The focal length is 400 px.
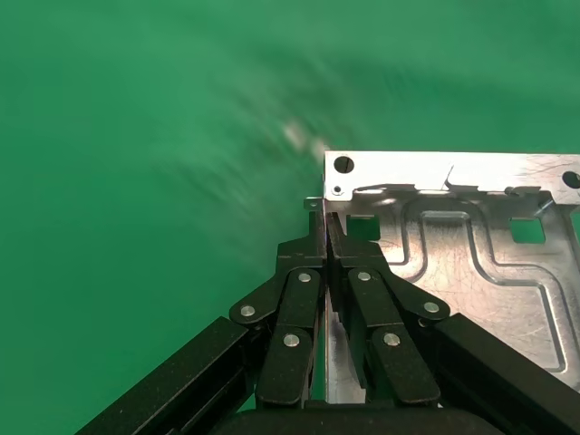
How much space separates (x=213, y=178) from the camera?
0.19m

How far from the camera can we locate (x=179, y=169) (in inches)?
7.34

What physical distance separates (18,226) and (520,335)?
206 millimetres

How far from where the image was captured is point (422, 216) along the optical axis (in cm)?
16.4

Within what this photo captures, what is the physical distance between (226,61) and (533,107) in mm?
185

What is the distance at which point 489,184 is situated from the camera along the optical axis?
0.15 metres

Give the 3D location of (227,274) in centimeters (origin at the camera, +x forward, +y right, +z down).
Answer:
(18.5, -2.9, 2.6)

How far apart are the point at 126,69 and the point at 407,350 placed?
0.17 m

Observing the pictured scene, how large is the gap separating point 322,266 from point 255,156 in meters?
0.09

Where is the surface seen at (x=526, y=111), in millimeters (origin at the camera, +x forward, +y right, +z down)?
(235, 144, -64)

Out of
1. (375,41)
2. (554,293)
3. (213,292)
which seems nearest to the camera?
(554,293)

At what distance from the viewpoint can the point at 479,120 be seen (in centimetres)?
22.7

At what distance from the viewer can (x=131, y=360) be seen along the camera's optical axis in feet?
0.56

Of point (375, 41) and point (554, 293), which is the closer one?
point (554, 293)

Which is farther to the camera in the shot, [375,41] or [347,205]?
[375,41]

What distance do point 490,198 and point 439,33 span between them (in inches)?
4.85

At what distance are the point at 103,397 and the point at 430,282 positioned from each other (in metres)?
0.14

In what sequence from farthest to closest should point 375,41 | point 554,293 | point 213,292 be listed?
point 375,41 → point 213,292 → point 554,293

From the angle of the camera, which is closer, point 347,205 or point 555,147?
point 347,205

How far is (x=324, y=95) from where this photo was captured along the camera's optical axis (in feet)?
0.68

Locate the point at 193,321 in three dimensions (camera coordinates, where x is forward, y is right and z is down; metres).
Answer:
(0.179, -0.043, 0.047)

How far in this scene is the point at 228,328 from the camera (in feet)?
0.31

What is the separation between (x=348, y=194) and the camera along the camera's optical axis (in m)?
0.15
